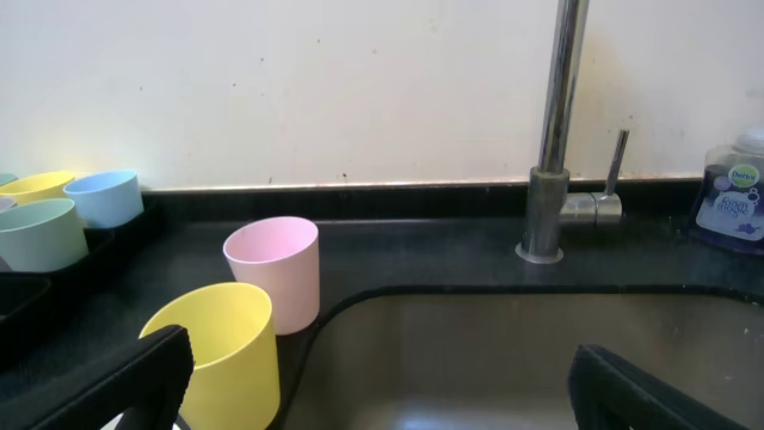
1. Which direction, right or left, do you sweep the faucet seen at (555, 208) to get it farther from the gripper, as the camera sees it?
Right.
2. Moving the faucet seen at (555, 208) away from the photo's centre by pushing: which side is the pusher on, right or left?
Left.
